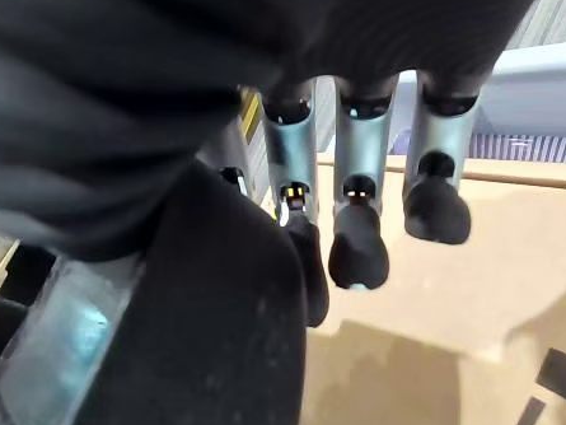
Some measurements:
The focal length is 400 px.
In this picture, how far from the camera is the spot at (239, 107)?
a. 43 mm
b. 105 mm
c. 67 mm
c
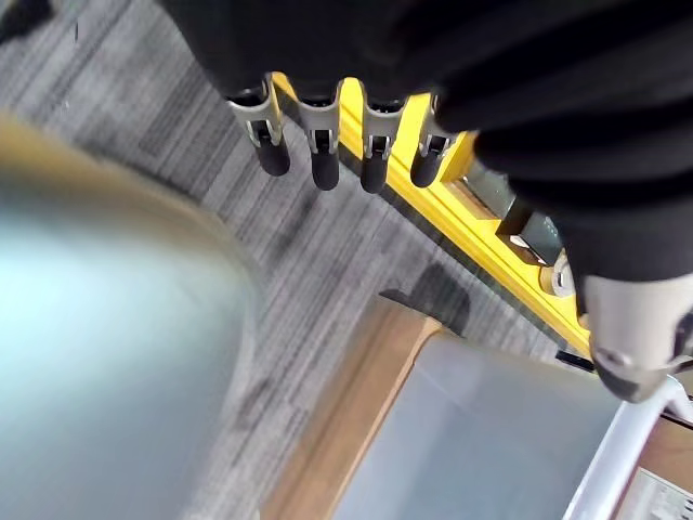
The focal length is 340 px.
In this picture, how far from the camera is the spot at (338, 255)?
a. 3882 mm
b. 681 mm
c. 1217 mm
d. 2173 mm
b
